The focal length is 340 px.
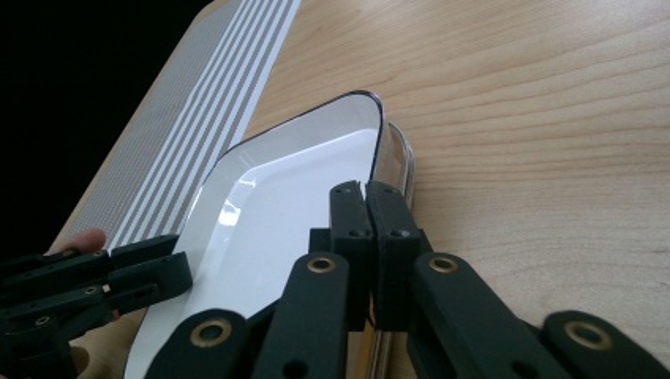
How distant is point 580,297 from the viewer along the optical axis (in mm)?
108

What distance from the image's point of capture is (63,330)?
0.154 meters

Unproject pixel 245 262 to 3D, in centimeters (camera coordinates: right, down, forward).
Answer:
(-5.1, 4.3, 19.8)

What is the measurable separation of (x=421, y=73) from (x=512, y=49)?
49mm

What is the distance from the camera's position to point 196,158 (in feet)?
1.049

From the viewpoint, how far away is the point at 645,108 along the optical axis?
125 millimetres

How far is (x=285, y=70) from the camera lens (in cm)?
30.7

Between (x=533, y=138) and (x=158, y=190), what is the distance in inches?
12.55

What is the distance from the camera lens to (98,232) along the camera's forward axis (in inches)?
8.64

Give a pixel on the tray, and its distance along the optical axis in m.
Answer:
[269, 213], 0.208 m

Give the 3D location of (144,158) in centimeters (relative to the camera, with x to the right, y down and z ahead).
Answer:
(-22.3, -3.6, 40.2)

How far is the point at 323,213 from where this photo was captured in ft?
0.597

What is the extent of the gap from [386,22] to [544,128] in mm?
154

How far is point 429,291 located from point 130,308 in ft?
0.586

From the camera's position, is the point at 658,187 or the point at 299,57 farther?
the point at 299,57

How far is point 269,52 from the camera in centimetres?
34.7

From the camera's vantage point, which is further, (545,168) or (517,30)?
(517,30)
